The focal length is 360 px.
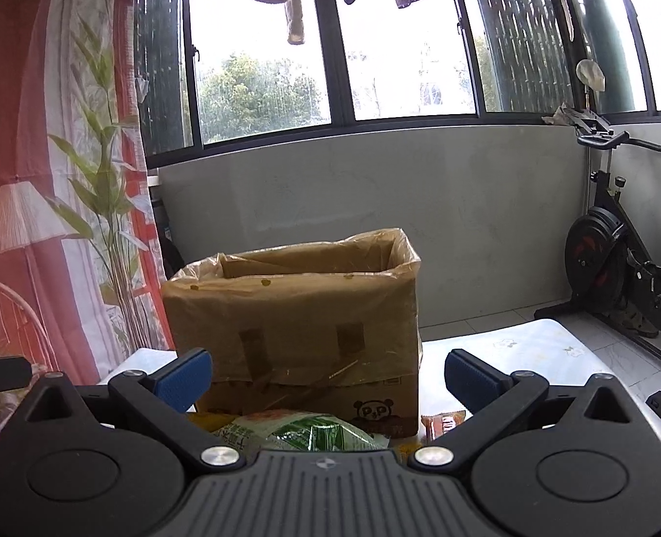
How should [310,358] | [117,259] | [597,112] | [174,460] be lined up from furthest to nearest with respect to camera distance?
[597,112], [117,259], [310,358], [174,460]

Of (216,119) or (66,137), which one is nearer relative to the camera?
(66,137)

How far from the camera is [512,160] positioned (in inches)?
63.34

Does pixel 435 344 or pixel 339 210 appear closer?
pixel 435 344

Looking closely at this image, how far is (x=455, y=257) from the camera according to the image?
1725mm

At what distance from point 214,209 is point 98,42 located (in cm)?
100.4

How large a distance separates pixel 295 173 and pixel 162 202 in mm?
643

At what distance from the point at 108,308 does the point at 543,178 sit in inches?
76.53

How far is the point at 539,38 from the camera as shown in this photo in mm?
1626

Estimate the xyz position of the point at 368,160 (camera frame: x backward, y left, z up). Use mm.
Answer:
(-1593, -172, 487)

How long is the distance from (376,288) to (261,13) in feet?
5.87

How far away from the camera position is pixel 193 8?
1.46 metres

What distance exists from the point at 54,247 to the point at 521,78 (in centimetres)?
226.3

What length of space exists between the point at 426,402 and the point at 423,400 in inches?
0.42

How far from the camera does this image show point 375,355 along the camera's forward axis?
383 millimetres

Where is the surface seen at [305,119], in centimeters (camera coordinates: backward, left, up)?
(-167.7, 12.3, 72.7)

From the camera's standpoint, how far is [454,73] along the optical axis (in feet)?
5.34

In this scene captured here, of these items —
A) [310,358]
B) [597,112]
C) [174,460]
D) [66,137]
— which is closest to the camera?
[174,460]

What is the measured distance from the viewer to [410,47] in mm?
1589

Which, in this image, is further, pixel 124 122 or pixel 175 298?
pixel 124 122

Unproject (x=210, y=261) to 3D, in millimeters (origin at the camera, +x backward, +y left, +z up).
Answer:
(-533, 183, 10)

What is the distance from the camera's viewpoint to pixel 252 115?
5.438 ft

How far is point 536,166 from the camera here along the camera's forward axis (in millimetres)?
1613
